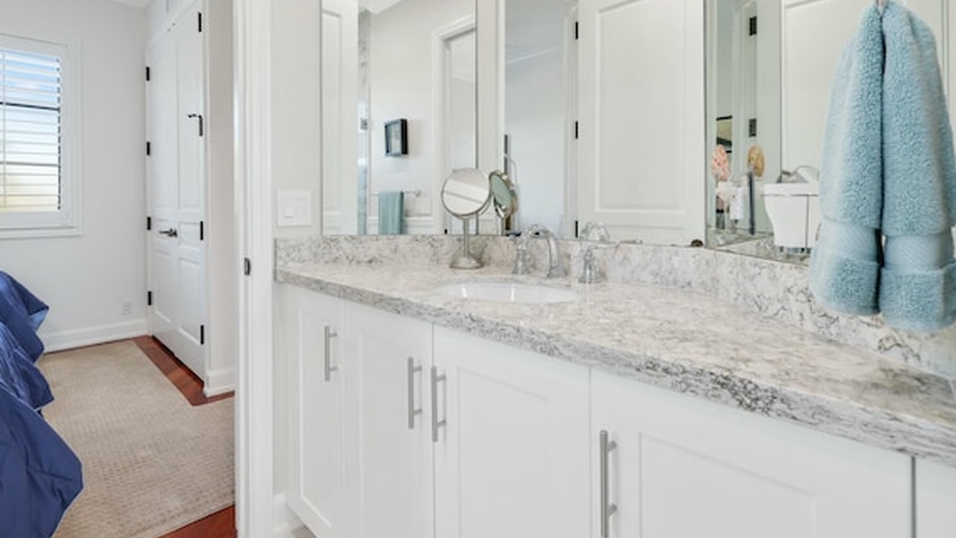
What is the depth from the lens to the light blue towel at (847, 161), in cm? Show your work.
Opposite edges: (868, 8), (843, 314)
Physical span across the view: about 32.6 cm
Span in pixels = sqrt((868 - 843)^2 + (314 - 8)^2) = 307 px
Focal length: about 490 px
Distance = focal length * physical span / span in pixels = 490 * 32.6 / 307 = 52.0 cm
